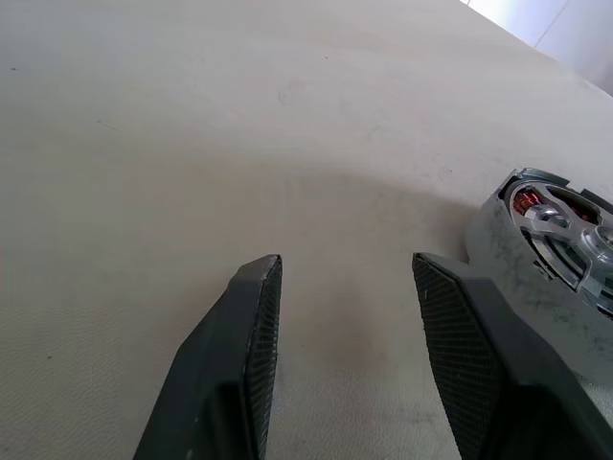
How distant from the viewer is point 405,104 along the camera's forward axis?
25.6 cm

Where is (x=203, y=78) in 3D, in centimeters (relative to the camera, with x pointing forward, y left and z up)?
(20.4, 5.7, 8.3)

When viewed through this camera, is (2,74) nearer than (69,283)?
No

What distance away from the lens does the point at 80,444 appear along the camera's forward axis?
0.261 feet

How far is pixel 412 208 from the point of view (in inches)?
6.90

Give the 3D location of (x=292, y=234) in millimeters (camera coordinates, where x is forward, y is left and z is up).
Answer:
(139, 6, -1)

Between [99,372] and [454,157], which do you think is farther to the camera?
[454,157]

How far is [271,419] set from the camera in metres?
0.089

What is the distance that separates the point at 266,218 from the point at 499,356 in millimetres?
97

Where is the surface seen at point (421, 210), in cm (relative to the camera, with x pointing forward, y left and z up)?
(17.7, -5.3, 1.0)

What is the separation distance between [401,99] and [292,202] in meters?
0.151

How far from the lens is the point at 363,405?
99 millimetres

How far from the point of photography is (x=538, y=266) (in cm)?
11.9

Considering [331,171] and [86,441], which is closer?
[86,441]

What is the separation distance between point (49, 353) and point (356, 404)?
7.7 centimetres

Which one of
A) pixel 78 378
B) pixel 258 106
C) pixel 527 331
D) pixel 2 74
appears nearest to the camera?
pixel 527 331

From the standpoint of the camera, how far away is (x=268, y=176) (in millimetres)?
162

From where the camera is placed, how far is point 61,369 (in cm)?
8.8

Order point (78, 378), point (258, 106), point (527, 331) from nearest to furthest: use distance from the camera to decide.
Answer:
point (527, 331), point (78, 378), point (258, 106)

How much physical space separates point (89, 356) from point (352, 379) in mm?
68

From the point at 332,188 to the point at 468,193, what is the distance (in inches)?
3.12

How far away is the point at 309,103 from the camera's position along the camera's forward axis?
219 mm

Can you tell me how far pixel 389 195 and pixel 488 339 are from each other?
121 millimetres
